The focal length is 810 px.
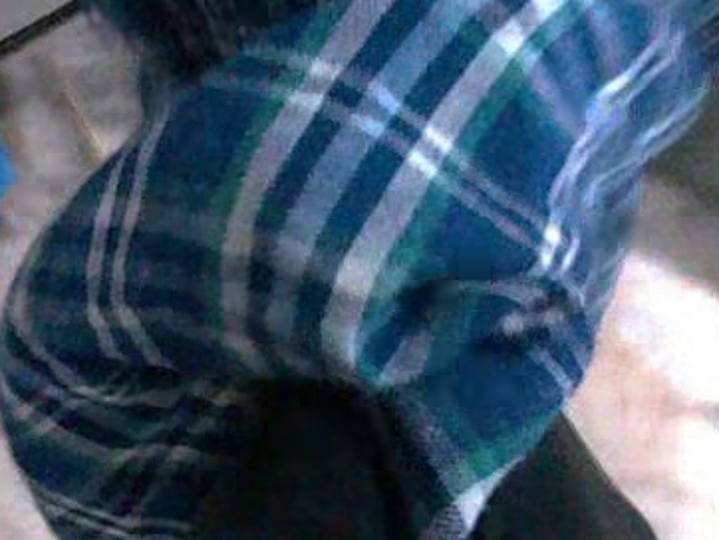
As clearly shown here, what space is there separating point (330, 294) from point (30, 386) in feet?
0.155

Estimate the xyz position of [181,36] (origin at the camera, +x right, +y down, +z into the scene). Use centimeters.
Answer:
(-2.1, -2.8, 9.7)

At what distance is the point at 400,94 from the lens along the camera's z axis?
0.236 ft

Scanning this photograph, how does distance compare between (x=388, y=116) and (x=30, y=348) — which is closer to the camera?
(x=388, y=116)

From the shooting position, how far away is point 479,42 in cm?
7.5

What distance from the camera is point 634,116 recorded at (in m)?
0.087

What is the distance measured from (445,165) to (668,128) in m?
0.038

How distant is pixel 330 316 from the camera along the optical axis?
0.216 feet

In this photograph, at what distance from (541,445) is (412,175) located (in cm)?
2.5

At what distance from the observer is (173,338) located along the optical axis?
0.255ft

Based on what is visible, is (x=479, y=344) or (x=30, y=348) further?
(x=30, y=348)

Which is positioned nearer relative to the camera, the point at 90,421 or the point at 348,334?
the point at 348,334

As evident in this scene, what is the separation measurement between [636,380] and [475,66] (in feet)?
2.841

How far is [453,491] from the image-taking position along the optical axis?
61mm

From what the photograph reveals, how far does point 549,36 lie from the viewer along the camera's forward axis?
0.077 metres

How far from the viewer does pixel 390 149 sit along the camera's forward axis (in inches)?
2.75

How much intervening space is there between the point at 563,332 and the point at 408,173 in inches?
0.78

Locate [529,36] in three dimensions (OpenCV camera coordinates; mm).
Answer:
(16, -22, 77)

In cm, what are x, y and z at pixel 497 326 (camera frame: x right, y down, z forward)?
(1.2, 0.5, 6.8)

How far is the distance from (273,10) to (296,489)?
56mm

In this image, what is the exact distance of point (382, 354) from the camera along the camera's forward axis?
0.216 feet
